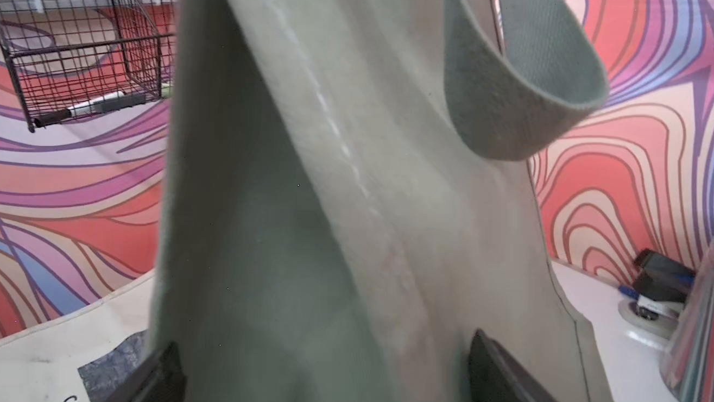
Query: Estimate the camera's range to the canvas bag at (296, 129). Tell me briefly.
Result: About 0.070m.
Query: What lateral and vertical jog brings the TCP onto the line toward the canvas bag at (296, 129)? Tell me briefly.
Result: I'd say 0.007m left and 0.060m up.
